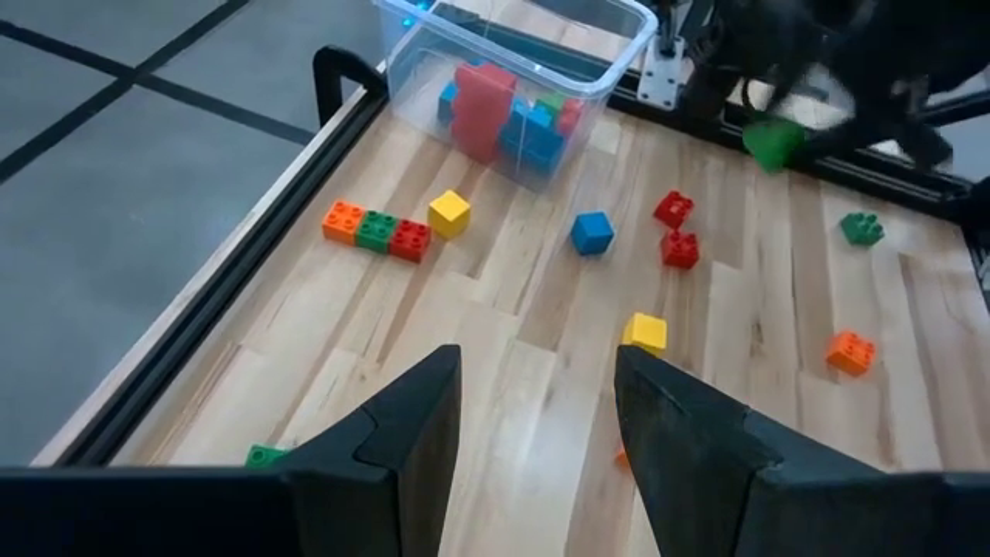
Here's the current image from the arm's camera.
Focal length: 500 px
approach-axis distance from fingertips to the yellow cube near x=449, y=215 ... 0.376 metres
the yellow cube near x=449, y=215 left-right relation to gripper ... Left
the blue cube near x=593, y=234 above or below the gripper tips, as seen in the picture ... Above
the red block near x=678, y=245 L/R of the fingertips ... Right
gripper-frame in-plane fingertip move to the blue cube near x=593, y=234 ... Right: 0.081 metres, down: 0.068 metres
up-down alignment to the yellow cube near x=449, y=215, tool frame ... Down: 0.048 metres
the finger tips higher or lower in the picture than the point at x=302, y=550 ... Higher
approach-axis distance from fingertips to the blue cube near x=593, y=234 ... 0.383 metres
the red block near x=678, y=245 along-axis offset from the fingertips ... 0.403 metres
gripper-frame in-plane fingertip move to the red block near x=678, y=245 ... Right: 0.174 metres, down: 0.084 metres
